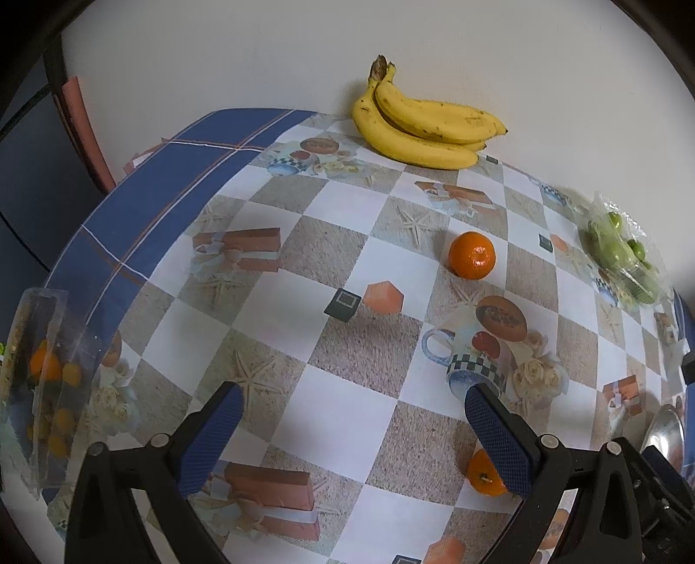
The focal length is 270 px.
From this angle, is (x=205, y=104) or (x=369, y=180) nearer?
(x=369, y=180)

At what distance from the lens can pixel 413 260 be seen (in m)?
0.223

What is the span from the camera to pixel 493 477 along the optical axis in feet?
0.389

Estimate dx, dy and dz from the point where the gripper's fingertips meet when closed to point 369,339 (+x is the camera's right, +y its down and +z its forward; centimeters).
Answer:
(1.3, -1.1, 5.8)

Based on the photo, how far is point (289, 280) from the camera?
0.684 ft

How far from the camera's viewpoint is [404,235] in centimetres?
23.4

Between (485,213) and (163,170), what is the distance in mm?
450

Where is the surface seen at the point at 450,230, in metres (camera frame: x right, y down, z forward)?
(0.096, -0.074, 0.241)

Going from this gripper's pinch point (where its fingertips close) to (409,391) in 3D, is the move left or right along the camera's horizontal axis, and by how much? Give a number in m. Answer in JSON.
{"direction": "right", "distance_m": 0.039}

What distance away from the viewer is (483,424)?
89 millimetres

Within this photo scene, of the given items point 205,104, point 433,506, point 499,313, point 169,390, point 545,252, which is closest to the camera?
point 433,506

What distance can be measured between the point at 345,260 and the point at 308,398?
11.4 centimetres

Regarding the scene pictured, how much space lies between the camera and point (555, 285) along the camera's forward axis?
0.219 metres

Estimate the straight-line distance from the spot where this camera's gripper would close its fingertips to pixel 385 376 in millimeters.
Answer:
54

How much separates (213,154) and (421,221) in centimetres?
30.9

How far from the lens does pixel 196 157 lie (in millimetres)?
304

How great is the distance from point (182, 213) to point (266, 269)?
14.4 cm

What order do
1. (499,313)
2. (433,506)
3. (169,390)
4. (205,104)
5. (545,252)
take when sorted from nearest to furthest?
1. (433,506)
2. (169,390)
3. (499,313)
4. (545,252)
5. (205,104)

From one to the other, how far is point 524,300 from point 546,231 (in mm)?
129

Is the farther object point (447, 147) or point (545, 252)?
point (447, 147)

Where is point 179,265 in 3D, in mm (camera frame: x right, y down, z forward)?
(-164, -38, 212)

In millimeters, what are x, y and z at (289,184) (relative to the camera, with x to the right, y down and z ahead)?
(-69, -131, 263)

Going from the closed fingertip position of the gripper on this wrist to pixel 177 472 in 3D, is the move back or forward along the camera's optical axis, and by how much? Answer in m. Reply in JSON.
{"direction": "back", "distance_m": 0.078}

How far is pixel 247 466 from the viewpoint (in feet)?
0.470

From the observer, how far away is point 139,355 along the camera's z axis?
17.1 cm

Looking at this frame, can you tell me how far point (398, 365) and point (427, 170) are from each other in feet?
0.805
